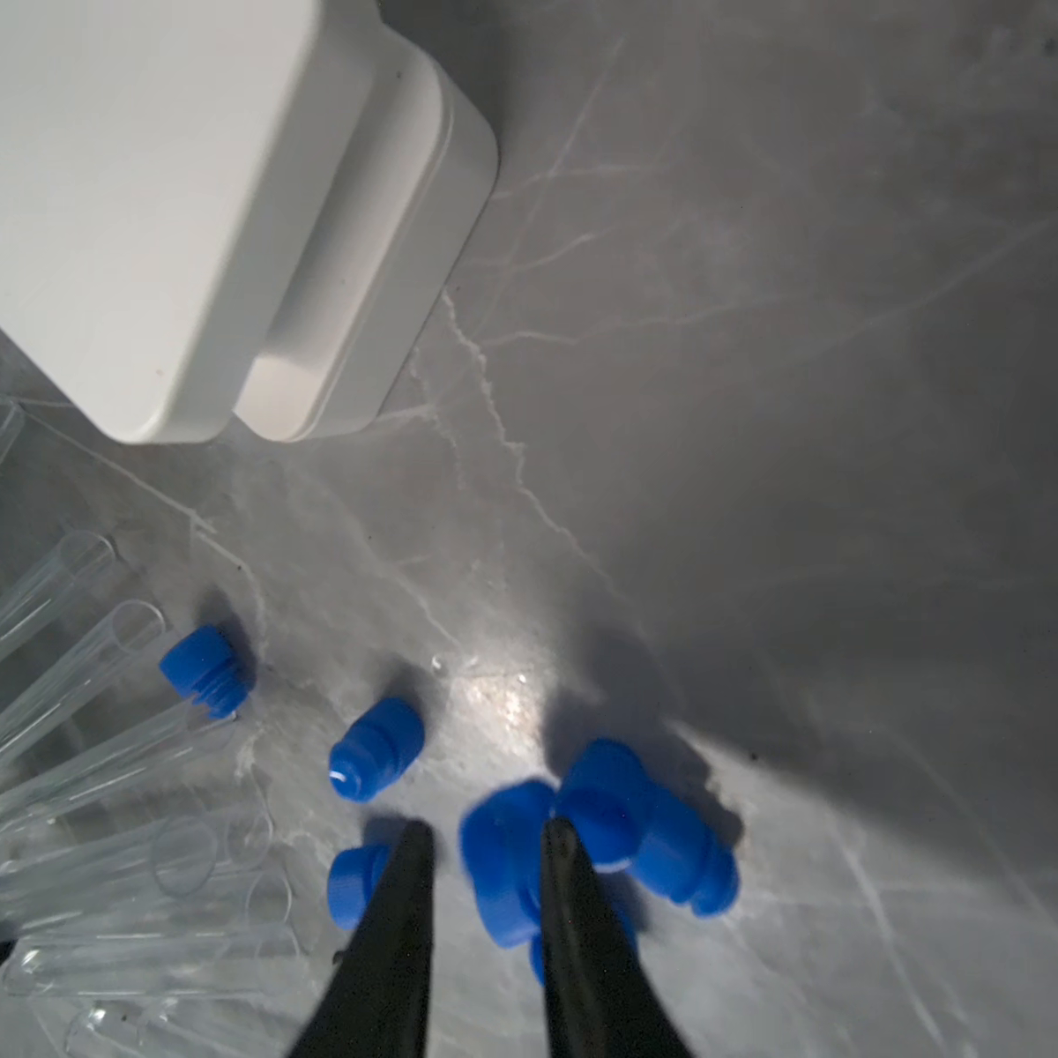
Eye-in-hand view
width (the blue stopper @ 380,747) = 0.6 inches
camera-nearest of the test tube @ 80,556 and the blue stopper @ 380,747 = The blue stopper
